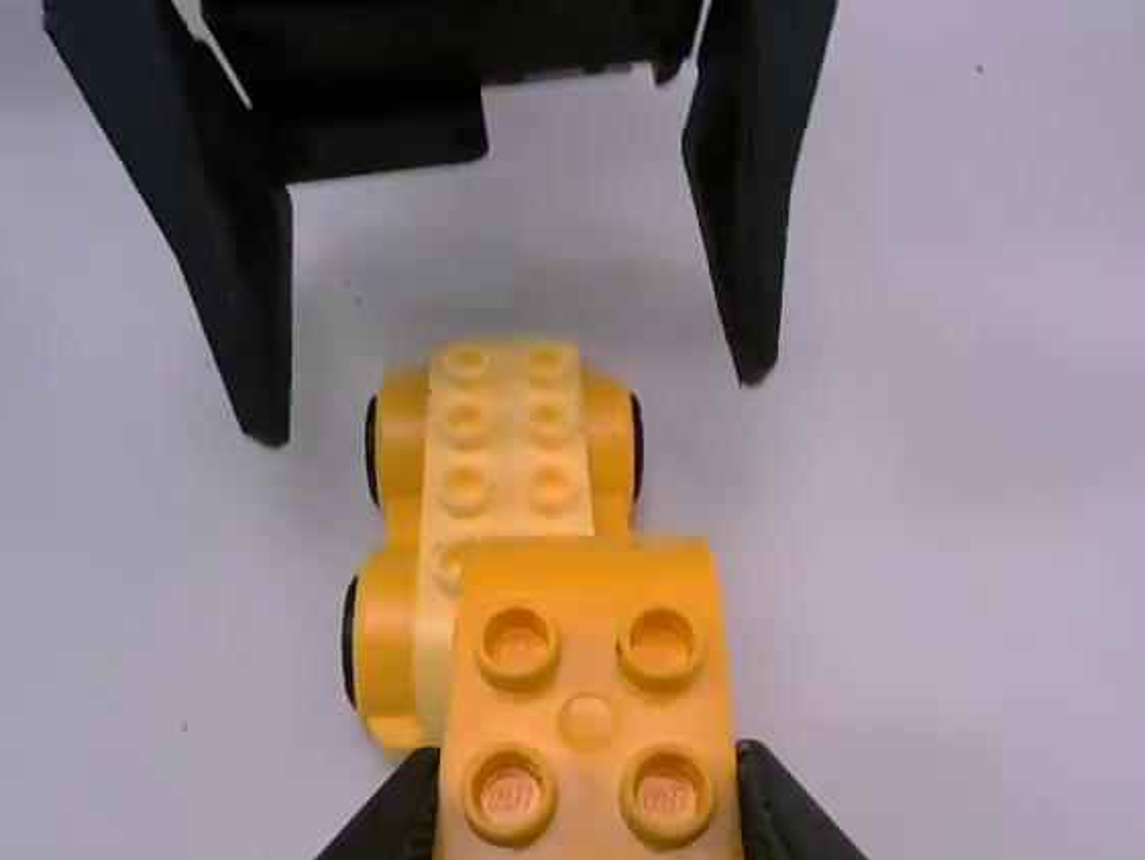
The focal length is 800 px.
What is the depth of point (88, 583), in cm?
17.7
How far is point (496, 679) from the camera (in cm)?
8.9
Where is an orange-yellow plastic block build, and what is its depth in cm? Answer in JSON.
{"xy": [589, 834], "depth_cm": 8.2}
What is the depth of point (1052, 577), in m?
0.192
